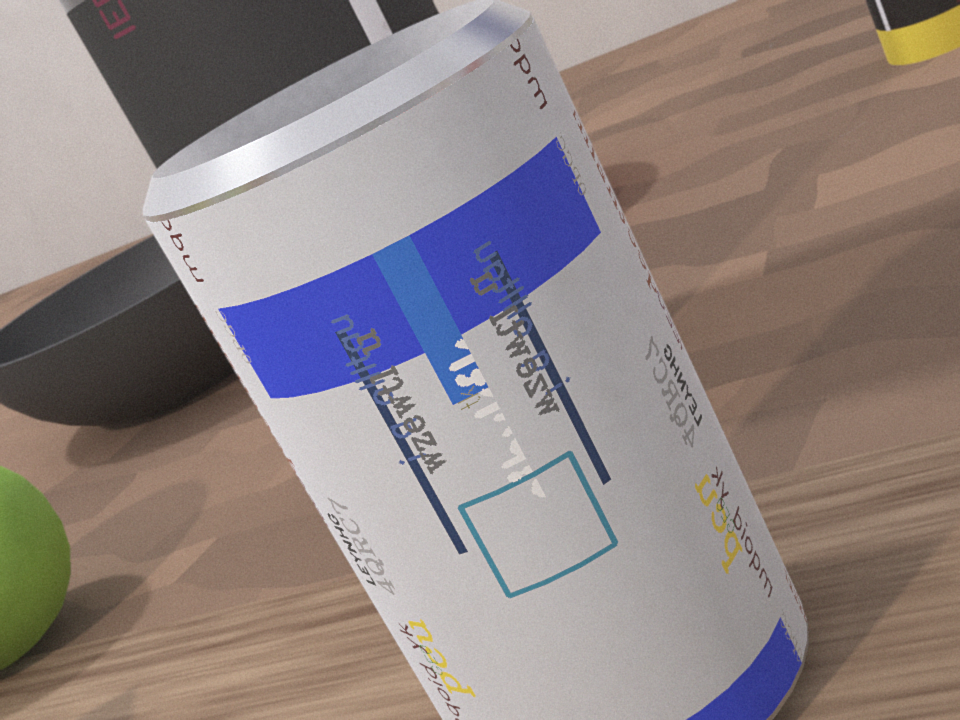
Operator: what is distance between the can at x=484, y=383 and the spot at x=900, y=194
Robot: 25.6 centimeters.
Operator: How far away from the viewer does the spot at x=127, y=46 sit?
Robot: 31.3 centimeters.
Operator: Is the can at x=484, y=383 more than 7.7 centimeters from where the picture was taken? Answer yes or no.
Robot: Yes.
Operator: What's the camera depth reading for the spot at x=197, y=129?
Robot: 31.7 centimeters.
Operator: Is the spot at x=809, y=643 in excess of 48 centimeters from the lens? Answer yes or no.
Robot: No.
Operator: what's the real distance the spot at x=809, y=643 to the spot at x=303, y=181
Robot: 12.3 centimeters.
